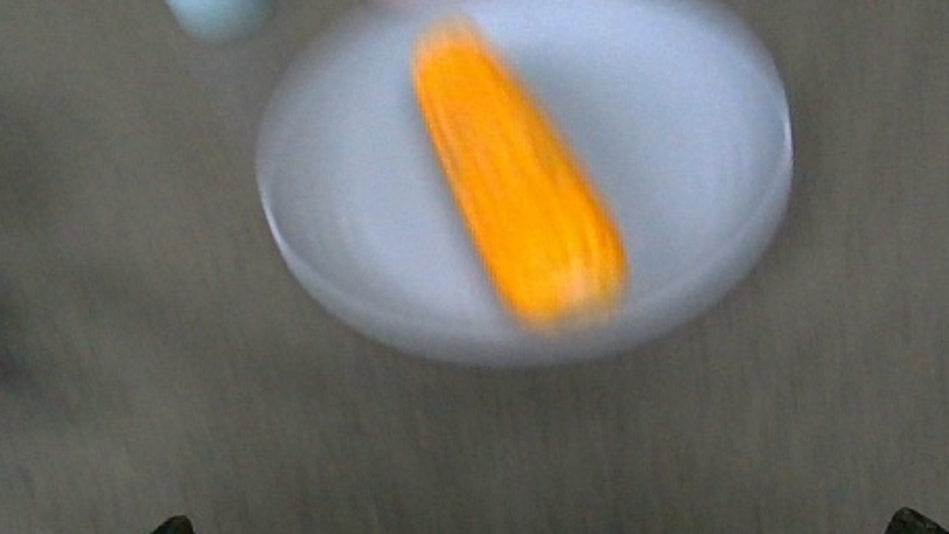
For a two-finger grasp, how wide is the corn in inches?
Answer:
roughly 1.9 inches
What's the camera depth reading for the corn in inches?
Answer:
I'd estimate 12.1 inches.
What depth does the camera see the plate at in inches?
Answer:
About 15.4 inches.
